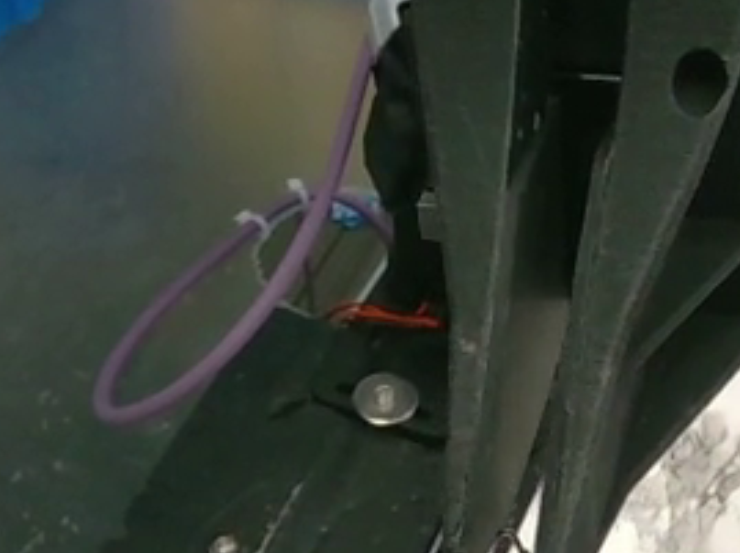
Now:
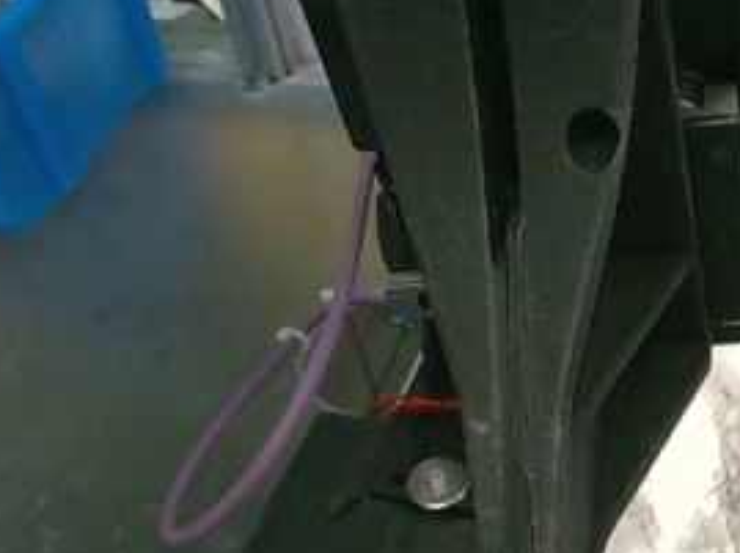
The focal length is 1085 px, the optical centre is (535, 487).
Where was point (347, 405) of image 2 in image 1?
[301, 304]
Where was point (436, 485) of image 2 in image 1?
[382, 401]
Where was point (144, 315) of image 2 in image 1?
[96, 170]
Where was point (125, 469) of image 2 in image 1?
[58, 329]
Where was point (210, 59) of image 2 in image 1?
out of view
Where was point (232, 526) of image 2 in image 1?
[166, 408]
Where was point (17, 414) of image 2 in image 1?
out of view
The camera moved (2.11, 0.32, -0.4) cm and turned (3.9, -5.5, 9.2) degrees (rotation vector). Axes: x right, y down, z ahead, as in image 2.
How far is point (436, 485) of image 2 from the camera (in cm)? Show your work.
In image 1: (382, 401)
Lens distortion: small
Without the rotation = (382, 401) rotated by (-3.9, 5.5, -9.2) degrees = (481, 492)
Disparity in x = 481 - 436 = 45 px
Pixels from centre = 481 - 535 = -54 px
Depth = (focal length · move right - pixels from centre · move ahead) / disparity = (1085 · 2.11 - (-54) · (-0.4)) / 45 = (2289.35 - 21.6) / 45 = 2267.75 / 45 = 50.4 cm
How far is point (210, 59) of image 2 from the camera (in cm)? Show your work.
In image 1: out of view, so can't triangulate
Depth ≈ 79.7 cm
